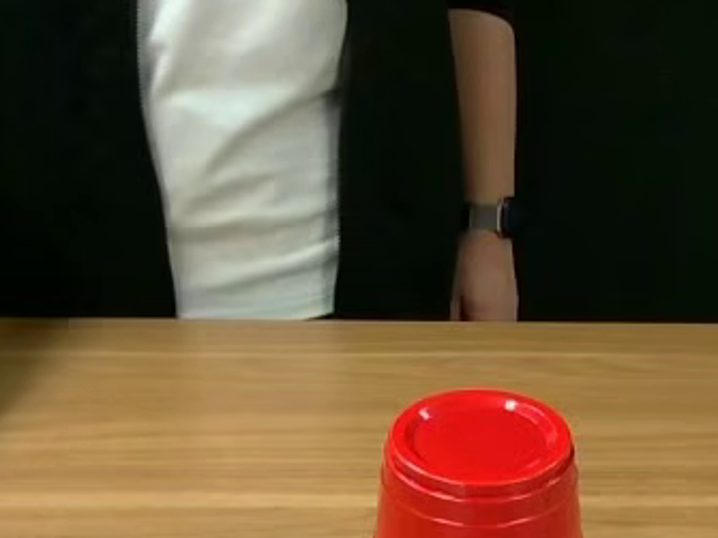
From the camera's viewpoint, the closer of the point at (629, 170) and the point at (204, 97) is the point at (204, 97).
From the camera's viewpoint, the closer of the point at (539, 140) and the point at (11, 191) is the point at (11, 191).
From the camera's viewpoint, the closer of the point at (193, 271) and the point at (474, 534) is the point at (474, 534).
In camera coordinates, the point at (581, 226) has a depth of 0.815 m.
